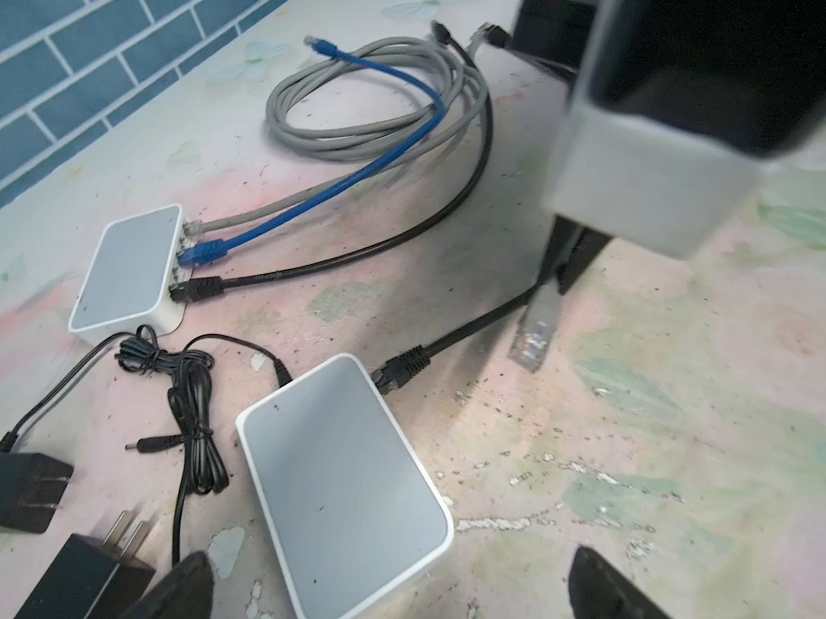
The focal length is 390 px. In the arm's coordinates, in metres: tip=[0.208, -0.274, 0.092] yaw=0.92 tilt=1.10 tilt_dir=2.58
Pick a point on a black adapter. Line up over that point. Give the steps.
Black adapter: pixel (93, 581)
Where the gripper would land: (417, 598)
Error right in the image ≈ -0.137 m
Error up in the image ≈ 0.007 m
Image right, in the arm's axes = (cos(yaw), sin(yaw)) = (cos(0.92), sin(0.92)) = (0.606, 0.796)
Image up, in the arm's axes = (-sin(yaw), cos(yaw)) = (-0.796, 0.606)
Move = error right × image right + error up × image up = -0.137 × (0.606, 0.796) + 0.007 × (-0.796, 0.606) = (-0.089, -0.105) m
Target = tip + move = (0.208, -0.274) + (-0.089, -0.105) = (0.119, -0.379) m
Length of the move = √((-0.089)² + (-0.105)²) = 0.138 m
Lined up before moving (within 0.02 m)? 0.138 ≥ 0.02, so no
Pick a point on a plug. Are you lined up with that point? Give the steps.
Plug: pixel (2, 488)
Where the gripper would land: (417, 598)
Error right in the image ≈ -0.212 m
Error up in the image ≈ 0.049 m
Image right, in the arm's axes = (cos(yaw), sin(yaw)) = (cos(0.92), sin(0.92)) = (0.606, 0.796)
Image up, in the arm's axes = (-sin(yaw), cos(yaw)) = (-0.796, 0.606)
Move = error right × image right + error up × image up = -0.212 × (0.606, 0.796) + 0.049 × (-0.796, 0.606) = (-0.167, -0.139) m
Target = tip + move = (0.208, -0.274) + (-0.167, -0.139) = (0.041, -0.413) m
Length of the move = √((-0.167)² + (-0.139)²) = 0.217 m
Lined up (within 0.02 m)? 0.217 ≥ 0.02, so no
